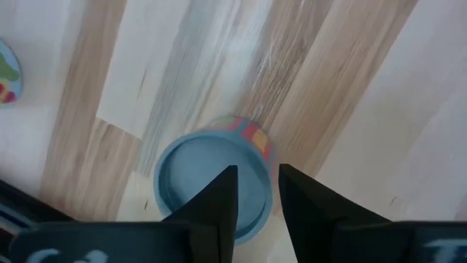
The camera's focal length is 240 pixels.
<question>Should the jaws be shifted right to match up with the small can at column 230, row 142? Yes or no?</question>
<answer>No</answer>
<question>Tell me the distance from the viewpoint to the small can at column 230, row 142. A rough figure will do.</question>
<answer>115 mm</answer>
